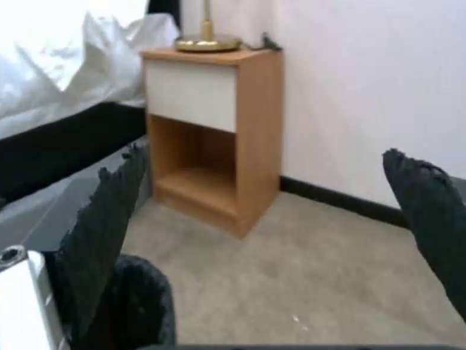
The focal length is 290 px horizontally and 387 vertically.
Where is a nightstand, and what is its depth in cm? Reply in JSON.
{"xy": [213, 104], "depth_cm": 88.5}
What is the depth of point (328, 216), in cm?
105.9
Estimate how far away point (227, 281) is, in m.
0.815
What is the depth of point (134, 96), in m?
1.054
